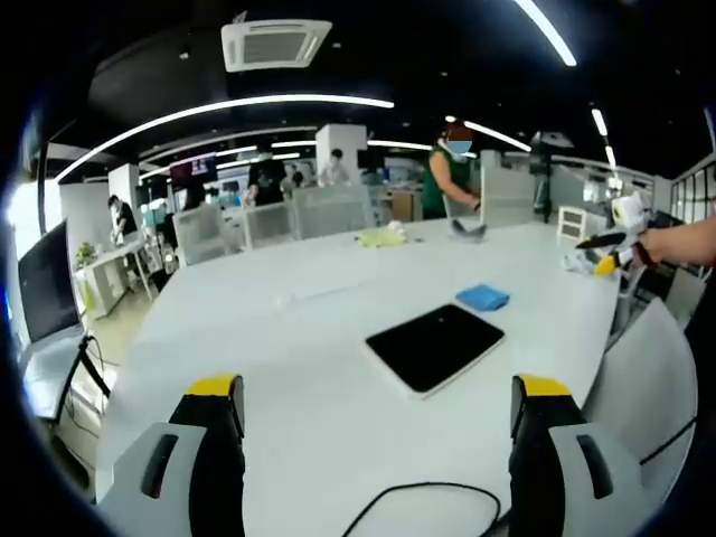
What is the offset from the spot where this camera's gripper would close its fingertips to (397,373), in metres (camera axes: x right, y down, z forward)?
(0.043, 0.102, 0.216)

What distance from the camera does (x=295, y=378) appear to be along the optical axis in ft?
1.113

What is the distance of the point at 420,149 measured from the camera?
540.6cm

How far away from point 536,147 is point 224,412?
254.2 centimetres

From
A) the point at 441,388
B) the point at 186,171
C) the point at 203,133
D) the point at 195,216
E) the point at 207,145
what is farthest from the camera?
the point at 207,145

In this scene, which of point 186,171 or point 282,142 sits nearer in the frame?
point 186,171

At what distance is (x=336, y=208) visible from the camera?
124.5 centimetres

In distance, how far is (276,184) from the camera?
2.201m

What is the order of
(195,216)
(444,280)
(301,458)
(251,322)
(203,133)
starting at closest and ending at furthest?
(301,458) → (251,322) → (444,280) → (195,216) → (203,133)

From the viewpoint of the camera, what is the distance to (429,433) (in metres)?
0.240

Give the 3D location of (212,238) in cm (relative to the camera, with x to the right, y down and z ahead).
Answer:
(-146.0, -31.9, 180.5)

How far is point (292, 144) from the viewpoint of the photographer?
17.333ft

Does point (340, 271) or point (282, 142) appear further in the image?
point (282, 142)

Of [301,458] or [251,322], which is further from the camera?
[251,322]

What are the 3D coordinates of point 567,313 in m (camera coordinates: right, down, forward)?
(0.476, 0.097, 0.425)

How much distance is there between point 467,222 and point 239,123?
529.4 centimetres

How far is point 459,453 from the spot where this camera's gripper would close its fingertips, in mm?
208

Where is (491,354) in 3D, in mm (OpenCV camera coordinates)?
(209, 140, 359)

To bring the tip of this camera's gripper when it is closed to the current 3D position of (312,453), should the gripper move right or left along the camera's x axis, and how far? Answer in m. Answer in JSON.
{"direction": "left", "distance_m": 0.068}

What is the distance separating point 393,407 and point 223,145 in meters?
6.597

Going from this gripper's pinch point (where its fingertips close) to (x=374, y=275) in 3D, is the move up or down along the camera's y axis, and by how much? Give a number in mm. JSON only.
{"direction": "up", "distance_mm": 44}

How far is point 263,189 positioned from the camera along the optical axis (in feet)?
7.028

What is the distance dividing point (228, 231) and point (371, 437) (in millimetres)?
2406

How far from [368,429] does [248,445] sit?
16.1 centimetres

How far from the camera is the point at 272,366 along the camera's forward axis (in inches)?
14.28

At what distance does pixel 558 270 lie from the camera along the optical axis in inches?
25.93

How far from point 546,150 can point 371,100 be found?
3069 millimetres
